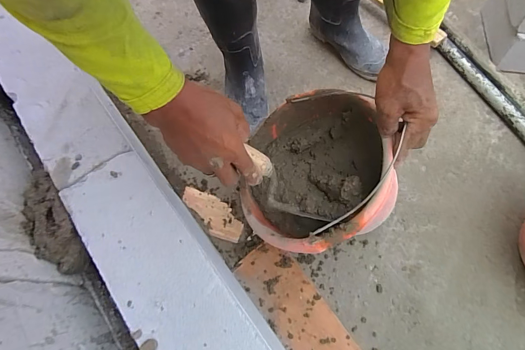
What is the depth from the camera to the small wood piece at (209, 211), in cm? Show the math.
Opposite edges: (191, 187), (237, 243)
Real size across the line of sight ~ 13.2 cm
Size in the image = sqrt((237 - 191)**2 + (243 - 187)**2) = 72 px
Focal length ~ 330 px
Depth = focal length * real size / size in the image = 330 * 13.2 / 72 = 60.5 cm
